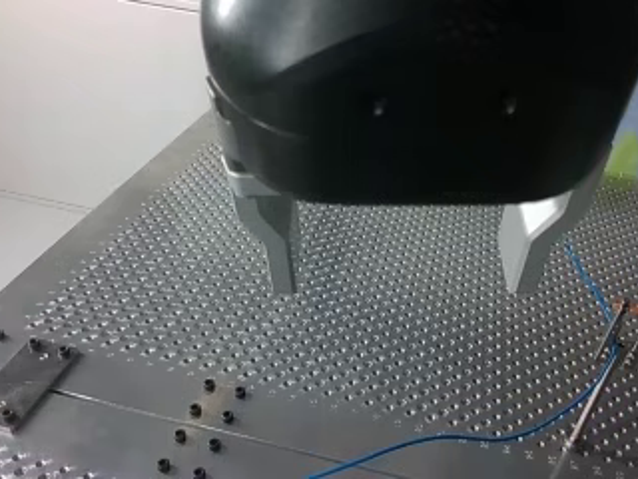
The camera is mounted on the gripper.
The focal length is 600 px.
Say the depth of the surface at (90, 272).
I'd say 69.3 centimetres.
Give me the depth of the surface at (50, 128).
191.3 centimetres, roughly.
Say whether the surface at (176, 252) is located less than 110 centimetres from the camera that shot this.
yep
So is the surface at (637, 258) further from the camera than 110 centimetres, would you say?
nope
